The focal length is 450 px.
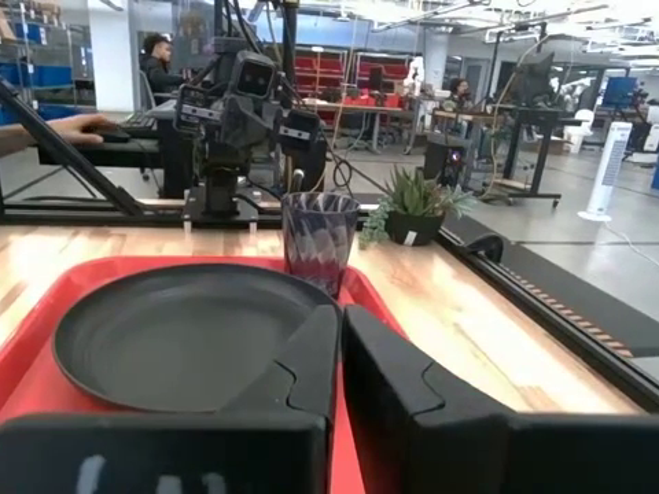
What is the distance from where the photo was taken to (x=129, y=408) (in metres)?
0.292

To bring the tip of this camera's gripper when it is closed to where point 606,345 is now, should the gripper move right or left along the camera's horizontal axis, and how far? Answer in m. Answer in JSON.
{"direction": "right", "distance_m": 0.270}

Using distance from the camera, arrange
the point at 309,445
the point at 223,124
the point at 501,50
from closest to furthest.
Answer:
the point at 309,445, the point at 223,124, the point at 501,50

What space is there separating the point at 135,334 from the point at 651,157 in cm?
593.6

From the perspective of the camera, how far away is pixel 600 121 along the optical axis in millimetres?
4862

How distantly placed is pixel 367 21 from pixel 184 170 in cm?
409.3

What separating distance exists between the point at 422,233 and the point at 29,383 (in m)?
0.555

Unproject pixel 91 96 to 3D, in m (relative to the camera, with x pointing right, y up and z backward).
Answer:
(-2.431, 1.535, -4.363)

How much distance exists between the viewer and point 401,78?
4.647m

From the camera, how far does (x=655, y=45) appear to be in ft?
15.304

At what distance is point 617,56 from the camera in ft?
15.371

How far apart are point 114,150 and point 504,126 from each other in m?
4.087

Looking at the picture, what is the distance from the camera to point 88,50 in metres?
4.274

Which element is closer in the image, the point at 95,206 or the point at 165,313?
the point at 165,313

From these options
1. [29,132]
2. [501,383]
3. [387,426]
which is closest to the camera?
[387,426]

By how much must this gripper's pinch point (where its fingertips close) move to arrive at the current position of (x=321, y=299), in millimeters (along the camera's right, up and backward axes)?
(-10, -33, -335)

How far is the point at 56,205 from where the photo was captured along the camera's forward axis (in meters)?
0.693

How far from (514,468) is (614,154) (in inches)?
180.17

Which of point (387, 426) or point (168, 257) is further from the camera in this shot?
point (168, 257)

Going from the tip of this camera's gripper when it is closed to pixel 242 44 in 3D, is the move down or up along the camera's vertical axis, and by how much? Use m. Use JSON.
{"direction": "up", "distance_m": 0.291}

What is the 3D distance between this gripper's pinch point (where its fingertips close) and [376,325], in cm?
2.0

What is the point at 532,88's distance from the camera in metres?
4.426

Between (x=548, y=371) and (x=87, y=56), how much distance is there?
16.698 feet

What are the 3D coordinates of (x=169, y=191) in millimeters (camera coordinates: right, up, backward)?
(-388, 135, -1055)

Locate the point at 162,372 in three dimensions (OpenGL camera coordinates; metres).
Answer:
(-0.137, -0.103, -0.356)

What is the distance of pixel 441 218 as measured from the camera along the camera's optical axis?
2.354 feet

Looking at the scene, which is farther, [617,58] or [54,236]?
[617,58]
